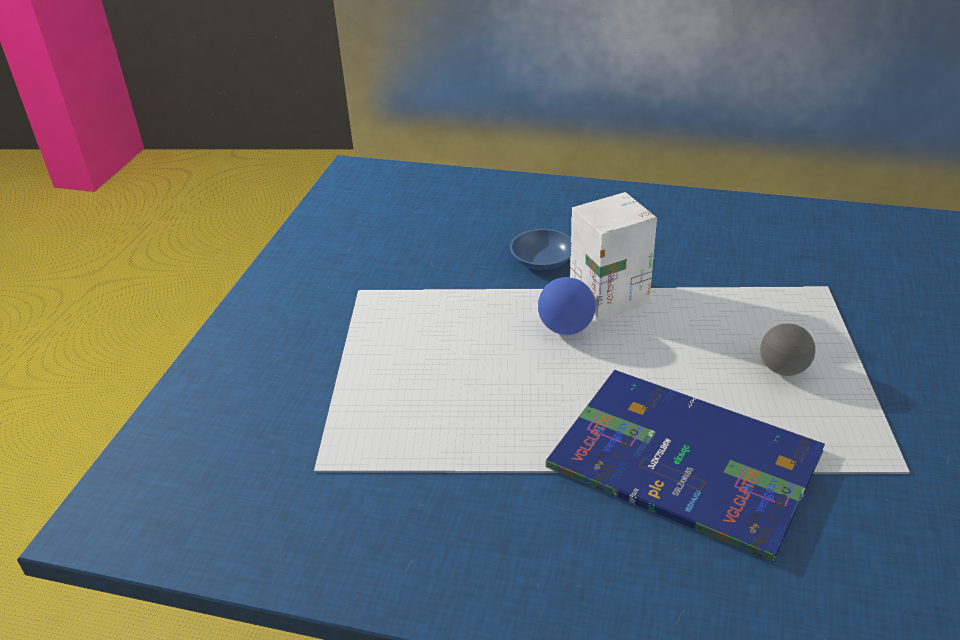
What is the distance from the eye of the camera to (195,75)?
3.39 m

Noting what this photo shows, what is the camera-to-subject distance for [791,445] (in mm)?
909

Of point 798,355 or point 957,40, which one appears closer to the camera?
point 798,355

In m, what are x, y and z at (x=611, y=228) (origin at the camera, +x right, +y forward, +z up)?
(0.146, 1.027, 0.102)

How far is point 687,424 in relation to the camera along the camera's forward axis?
36.91 inches

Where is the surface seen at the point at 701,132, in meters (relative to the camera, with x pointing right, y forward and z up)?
(0.331, 1.381, 0.280)

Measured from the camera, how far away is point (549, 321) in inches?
41.17

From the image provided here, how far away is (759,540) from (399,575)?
1.053 feet

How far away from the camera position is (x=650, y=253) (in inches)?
42.10

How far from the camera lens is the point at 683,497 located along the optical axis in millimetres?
862

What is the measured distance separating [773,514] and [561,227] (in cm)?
54.5

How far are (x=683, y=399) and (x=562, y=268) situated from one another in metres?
0.29

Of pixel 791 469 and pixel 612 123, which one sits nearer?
pixel 791 469

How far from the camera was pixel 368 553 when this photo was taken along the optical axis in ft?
2.76

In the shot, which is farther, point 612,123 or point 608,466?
point 612,123

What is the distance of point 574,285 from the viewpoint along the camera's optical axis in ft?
3.41

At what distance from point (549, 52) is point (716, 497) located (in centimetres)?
76.4

